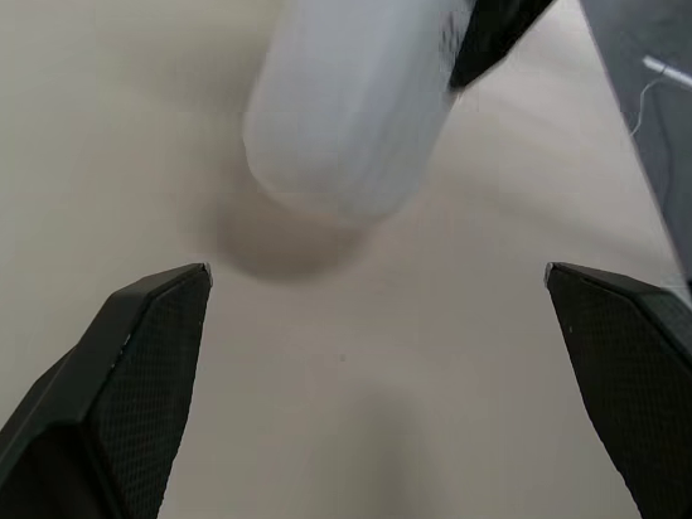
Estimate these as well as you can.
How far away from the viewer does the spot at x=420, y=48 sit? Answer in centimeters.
The camera is 12.6 cm from the spot at x=420, y=48.
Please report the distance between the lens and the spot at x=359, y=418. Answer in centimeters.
The camera is 13.1 cm from the spot at x=359, y=418.
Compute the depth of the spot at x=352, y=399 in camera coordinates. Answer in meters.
0.134 m from the camera.
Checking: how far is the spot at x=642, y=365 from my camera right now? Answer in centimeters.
Approximately 7.1 cm.
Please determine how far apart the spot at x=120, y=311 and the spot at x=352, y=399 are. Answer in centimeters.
The distance is about 7.8 cm.
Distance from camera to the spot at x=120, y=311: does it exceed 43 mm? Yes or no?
yes
